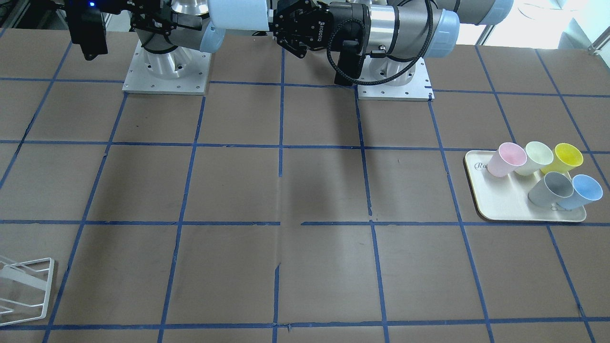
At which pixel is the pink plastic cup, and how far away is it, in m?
(508, 156), 0.936 m
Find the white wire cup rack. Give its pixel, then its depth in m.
(24, 287), 0.733 m
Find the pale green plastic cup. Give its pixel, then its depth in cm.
(538, 154), 93.1 cm
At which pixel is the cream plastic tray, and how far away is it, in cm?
(507, 197), 91.4 cm
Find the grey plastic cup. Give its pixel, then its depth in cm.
(554, 187), 88.7 cm
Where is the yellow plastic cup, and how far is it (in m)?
(565, 157), 0.930 m
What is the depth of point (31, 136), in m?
0.947
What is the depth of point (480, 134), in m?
1.028
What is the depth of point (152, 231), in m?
0.828
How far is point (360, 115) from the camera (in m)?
1.043
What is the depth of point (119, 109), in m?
1.006
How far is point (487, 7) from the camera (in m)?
0.586
